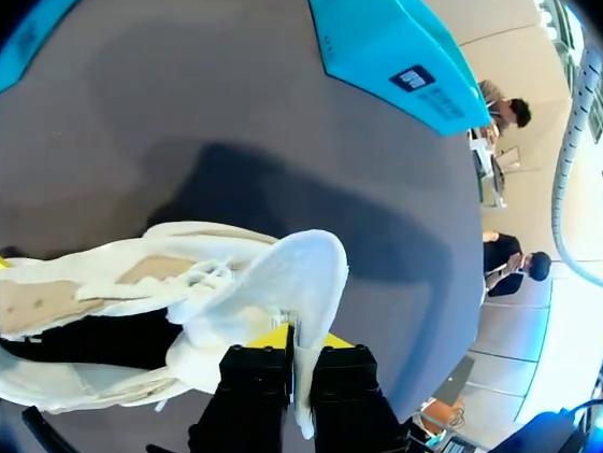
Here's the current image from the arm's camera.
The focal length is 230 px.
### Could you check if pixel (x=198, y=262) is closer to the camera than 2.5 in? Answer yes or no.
no

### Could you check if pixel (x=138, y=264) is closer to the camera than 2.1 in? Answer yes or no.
no

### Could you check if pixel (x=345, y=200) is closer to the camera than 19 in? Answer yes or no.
yes

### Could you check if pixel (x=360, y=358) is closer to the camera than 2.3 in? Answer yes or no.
no

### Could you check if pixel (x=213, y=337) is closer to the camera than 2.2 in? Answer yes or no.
no

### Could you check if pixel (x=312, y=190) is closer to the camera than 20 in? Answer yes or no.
yes

